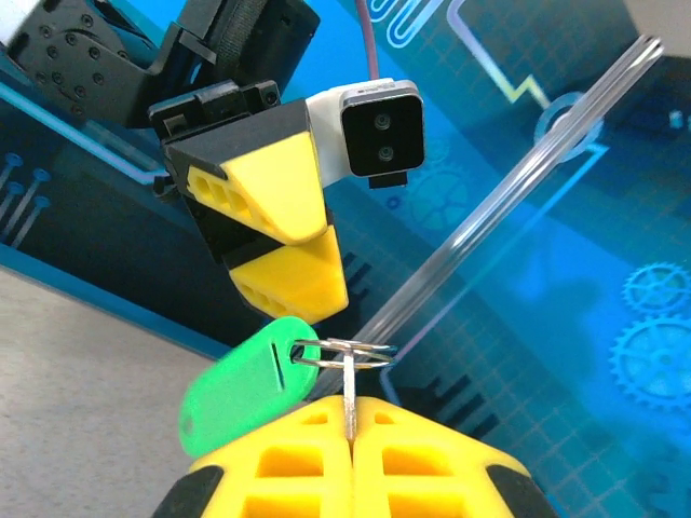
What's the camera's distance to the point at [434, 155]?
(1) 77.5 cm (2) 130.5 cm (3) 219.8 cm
1
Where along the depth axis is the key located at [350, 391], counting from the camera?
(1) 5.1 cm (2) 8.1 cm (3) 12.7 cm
2
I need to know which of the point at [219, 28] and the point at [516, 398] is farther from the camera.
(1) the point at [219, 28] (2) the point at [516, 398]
2
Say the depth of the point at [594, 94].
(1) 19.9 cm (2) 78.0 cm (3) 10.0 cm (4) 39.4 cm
2
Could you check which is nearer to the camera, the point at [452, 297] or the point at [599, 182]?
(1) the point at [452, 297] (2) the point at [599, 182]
2
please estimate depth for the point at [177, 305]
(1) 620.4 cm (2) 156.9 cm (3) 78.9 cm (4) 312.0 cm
3
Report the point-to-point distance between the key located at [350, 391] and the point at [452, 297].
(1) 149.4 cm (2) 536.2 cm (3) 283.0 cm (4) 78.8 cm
4
